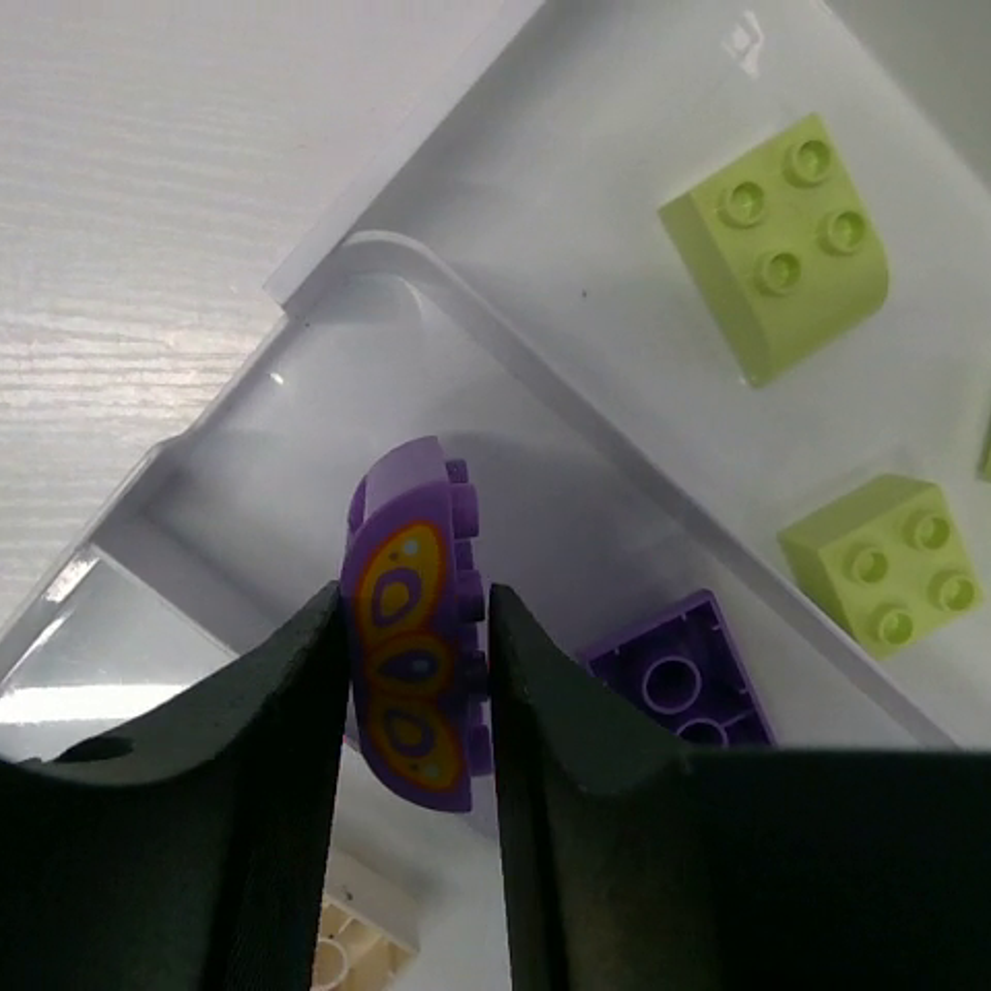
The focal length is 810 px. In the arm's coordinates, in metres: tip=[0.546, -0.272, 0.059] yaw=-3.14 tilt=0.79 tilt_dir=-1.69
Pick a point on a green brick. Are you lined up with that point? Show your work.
Green brick: at (777, 242)
Going straight down, the gripper lands at: (419, 596)
Gap right in the picture ≈ 0.074 m
Gap up in the picture ≈ 0.070 m
Picture right, in the arm's axes = (cos(yaw), sin(yaw)) = (cos(-3.14), sin(-3.14)) = (-1.000, -0.002)
Picture up, in the arm's axes = (-sin(yaw), cos(yaw)) = (0.002, -1.000)
Move = gap right × picture right + gap up × picture up = 0.074 × (-1.000, -0.002) + 0.070 × (0.002, -1.000) = (-0.074, -0.070) m
Goal = tip + move = (0.546, -0.272) + (-0.074, -0.070) = (0.472, -0.342) m
Distance to move = √((-0.074)² + (-0.070)²) = 0.102 m
Lined up (within 0.02 m)? 0.102 ≥ 0.02, so no
